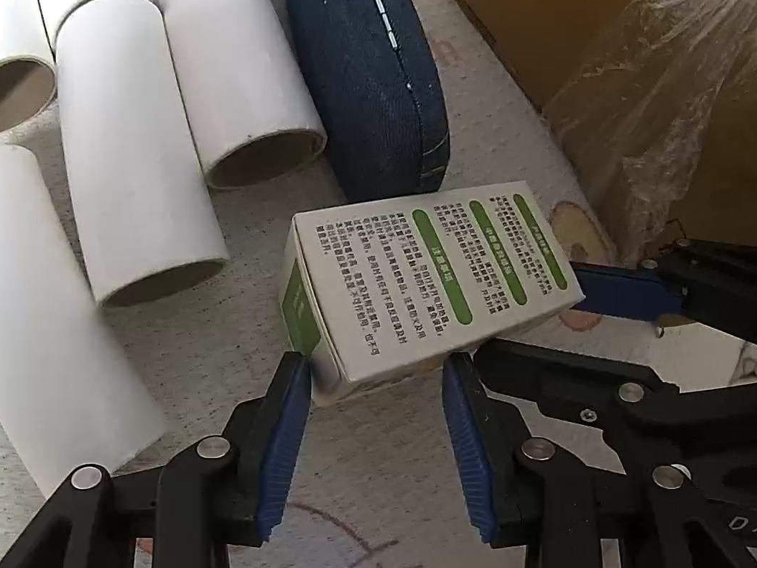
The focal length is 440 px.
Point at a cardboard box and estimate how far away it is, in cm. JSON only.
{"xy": [395, 284], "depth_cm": 11.6}
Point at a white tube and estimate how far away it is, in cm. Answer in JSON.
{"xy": [220, 83], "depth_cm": 12.1}
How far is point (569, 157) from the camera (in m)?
0.228
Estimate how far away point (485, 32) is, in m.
0.228
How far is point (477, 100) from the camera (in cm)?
21.3
